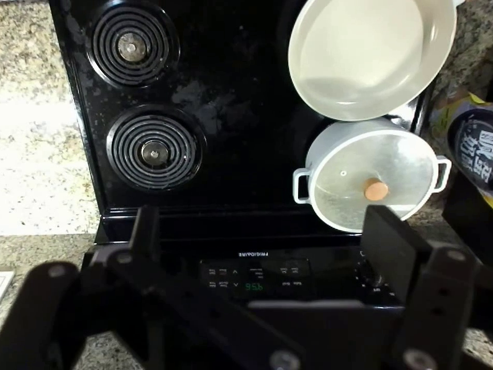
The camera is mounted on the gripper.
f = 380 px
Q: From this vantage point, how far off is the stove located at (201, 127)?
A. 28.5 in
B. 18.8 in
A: A.
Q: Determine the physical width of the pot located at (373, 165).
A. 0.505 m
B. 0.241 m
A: B.
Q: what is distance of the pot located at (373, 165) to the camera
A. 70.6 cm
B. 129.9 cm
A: A.
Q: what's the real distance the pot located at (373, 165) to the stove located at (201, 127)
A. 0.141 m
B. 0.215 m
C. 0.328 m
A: C.
